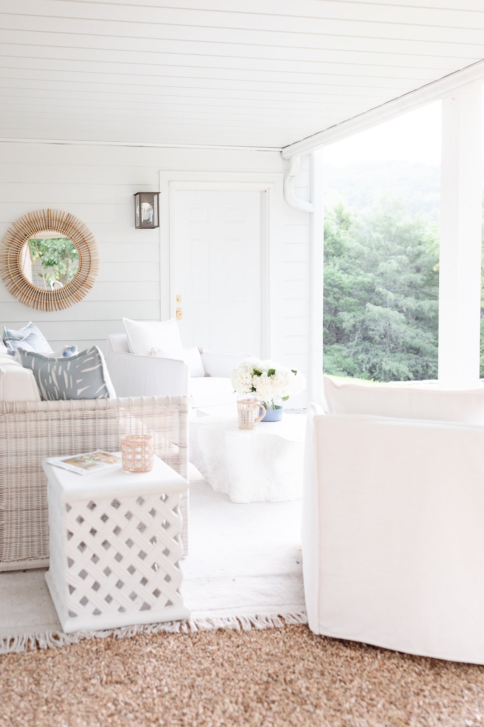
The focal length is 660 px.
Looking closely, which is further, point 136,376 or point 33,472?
point 136,376

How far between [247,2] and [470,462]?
2277 mm

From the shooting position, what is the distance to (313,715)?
1717 millimetres

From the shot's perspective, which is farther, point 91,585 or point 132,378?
point 132,378

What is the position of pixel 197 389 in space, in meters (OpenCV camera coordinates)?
(-0.33, 0.19, 4.82)

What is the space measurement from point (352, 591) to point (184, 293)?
4561mm

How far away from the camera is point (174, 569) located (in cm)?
222

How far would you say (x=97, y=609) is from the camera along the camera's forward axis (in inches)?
85.9

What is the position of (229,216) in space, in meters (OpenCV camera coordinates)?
(-0.12, -1.42, 6.37)

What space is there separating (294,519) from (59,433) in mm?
1257

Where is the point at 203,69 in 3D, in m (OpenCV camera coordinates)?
(-0.23, -1.74, 3.90)

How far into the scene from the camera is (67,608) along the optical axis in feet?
7.05

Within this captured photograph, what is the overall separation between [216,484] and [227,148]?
3.66 metres

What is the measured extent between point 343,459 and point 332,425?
0.11 m

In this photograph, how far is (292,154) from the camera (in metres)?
6.13

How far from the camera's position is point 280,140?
595 cm

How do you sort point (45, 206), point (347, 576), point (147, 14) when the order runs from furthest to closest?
1. point (45, 206)
2. point (147, 14)
3. point (347, 576)

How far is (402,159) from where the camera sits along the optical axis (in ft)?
41.5

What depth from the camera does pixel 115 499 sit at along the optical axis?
2.17m

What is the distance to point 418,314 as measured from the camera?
12.0m

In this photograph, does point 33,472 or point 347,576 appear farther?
point 33,472

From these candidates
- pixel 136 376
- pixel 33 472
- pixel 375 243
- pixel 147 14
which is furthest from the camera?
pixel 375 243

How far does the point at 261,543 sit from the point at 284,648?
0.89 meters
